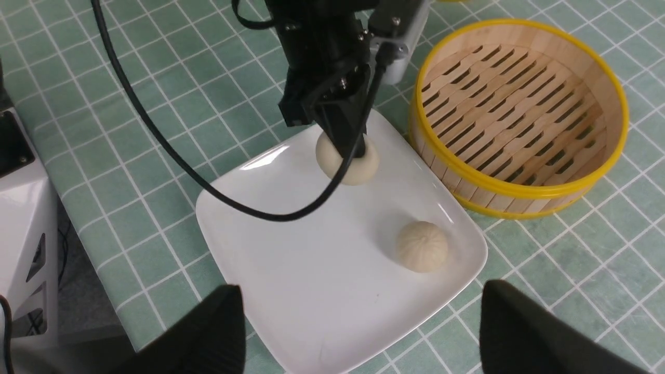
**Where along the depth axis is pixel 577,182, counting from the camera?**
46cm

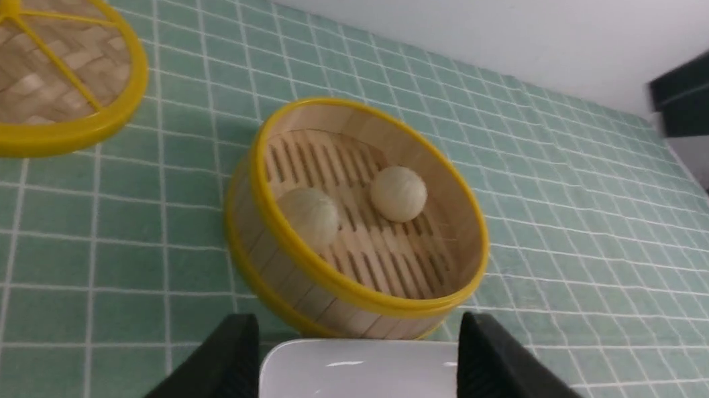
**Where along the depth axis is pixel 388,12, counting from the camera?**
81cm

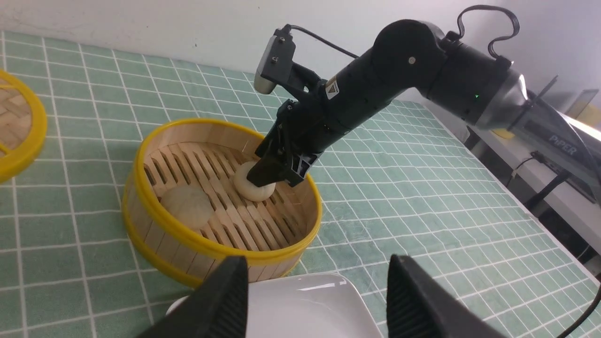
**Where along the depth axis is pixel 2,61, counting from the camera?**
53cm

